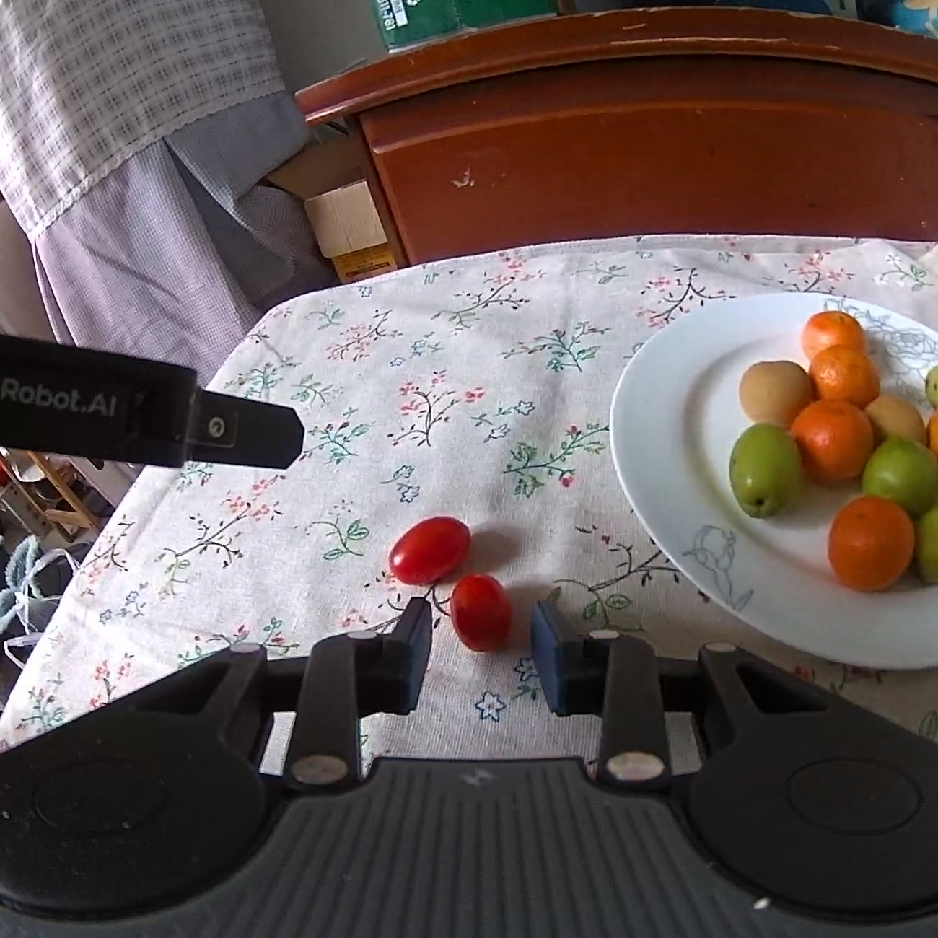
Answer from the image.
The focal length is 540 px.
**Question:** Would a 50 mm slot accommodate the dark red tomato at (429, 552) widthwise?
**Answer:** yes

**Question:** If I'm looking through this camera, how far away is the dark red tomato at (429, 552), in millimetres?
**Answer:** approx. 186 mm

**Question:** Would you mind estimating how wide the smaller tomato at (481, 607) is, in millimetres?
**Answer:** approx. 19 mm

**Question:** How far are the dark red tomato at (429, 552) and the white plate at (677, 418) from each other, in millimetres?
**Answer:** approx. 110 mm

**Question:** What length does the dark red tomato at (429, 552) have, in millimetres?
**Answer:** approx. 30 mm

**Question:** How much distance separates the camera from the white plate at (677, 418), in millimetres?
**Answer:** approx. 204 mm

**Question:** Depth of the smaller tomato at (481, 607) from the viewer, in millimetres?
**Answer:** approx. 165 mm

